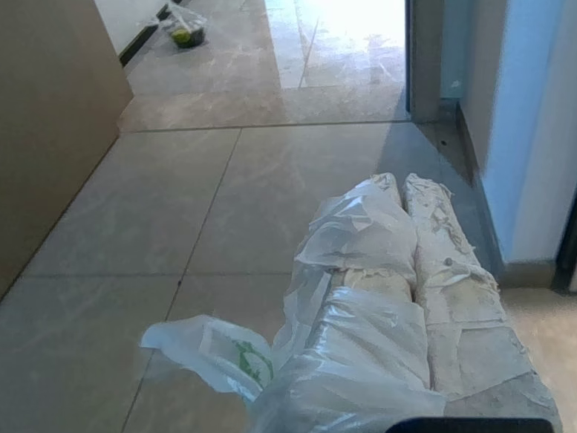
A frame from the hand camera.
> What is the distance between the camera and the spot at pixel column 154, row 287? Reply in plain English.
From the viewpoint of this photo, the spot at pixel column 154, row 287 is 1.108 meters away.
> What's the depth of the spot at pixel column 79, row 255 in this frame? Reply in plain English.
In this image, the depth of the spot at pixel column 79, row 255 is roughly 1.226 meters.
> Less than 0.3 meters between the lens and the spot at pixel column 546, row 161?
No.
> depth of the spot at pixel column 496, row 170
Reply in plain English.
The estimated depth of the spot at pixel column 496, row 170 from the camera is 0.962 meters.
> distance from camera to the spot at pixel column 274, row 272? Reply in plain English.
The spot at pixel column 274, row 272 lies at roughly 1.080 meters from the camera.
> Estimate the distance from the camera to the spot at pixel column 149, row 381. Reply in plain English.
The distance between the lens and the spot at pixel column 149, row 381 is 0.934 meters.
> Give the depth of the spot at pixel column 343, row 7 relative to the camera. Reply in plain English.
The estimated depth of the spot at pixel column 343, row 7 from the camera is 2.247 meters.
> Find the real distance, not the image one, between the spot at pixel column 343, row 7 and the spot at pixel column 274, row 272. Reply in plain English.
A string stretched from the spot at pixel column 343, row 7 to the spot at pixel column 274, row 272 would measure 1.636 meters.
